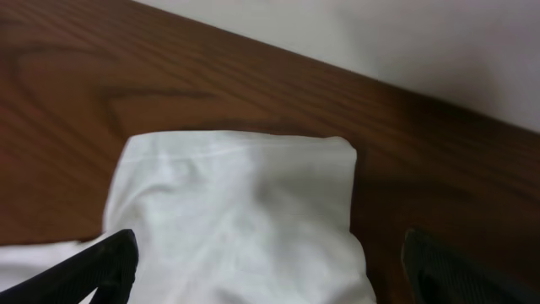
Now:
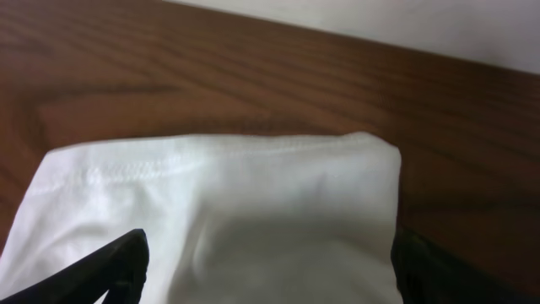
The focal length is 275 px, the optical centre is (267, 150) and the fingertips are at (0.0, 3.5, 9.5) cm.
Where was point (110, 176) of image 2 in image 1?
[172, 155]
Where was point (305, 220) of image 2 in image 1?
[300, 190]
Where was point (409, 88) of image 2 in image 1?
[373, 109]
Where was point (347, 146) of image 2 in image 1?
[328, 145]
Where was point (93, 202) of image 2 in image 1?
[161, 170]
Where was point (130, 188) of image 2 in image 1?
[185, 163]
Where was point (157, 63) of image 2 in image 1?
[199, 75]
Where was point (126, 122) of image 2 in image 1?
[180, 118]
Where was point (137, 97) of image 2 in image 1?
[186, 100]
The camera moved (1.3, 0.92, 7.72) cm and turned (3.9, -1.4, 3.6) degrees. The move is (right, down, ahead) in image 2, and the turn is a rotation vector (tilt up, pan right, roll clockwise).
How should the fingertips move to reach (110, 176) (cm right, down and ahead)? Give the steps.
Same point in image 1: (172, 155)
Lens distortion: small
Corrected for the turn = (172, 155) rotated by (-3.9, 1.4, -3.6) degrees = (180, 179)
Disparity in x = 180 - 110 = 70 px
Pixels from centre = 180 - 267 = -87 px
Depth = (focal length * move right - pixels from centre * move ahead) / disparity = (275 * 1.3 - (-87) * 7.72) / 70 = (357.5 - (-671.64)) / 70 = 1029.14 / 70 = 14.7 cm
Right of the camera = (x - centre x) * depth / focal length = (110 - 267) * 14.7 / 275 = -8.4 cm
Down from the camera = (y - centre y) * depth / focal length = (176 - 150) * 14.7 / 275 = 1.4 cm
Offset = (right, down, depth) - fingertips = (-8.4, 1.4, 14.7) - (0.0, 3.5, 9.5) = (-8.4, -2.1, 5.2) cm
Is that point where the fingertips would close? no
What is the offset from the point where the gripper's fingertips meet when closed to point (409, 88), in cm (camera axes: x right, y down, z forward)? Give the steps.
Same point in image 1: (373, 109)
Lens distortion: small
Corrected for the turn = (373, 109) rotated by (-3.9, 1.4, -3.6) degrees = (378, 121)
Disparity in y = 121 - 88 = 33 px
Pixels from centre = 121 - 150 = -29 px
Depth = (focal length * move down - pixels from centre * move ahead) / disparity = (275 * 0.92 - (-29) * 7.72) / 33 = (253 - (-223.88)) / 33 = 476.88 / 33 = 14.5 cm
Right of the camera = (x - centre x) * depth / focal length = (409 - 267) * 14.5 / 275 = 7.5 cm
Down from the camera = (y - centre y) * depth / focal length = (88 - 150) * 14.5 / 275 = -3.3 cm
Offset = (right, down, depth) - fingertips = (7.5, -3.3, 14.5) - (0.0, 3.5, 9.5) = (7.5, -6.8, 5.0) cm
Is that point where the fingertips would close? no
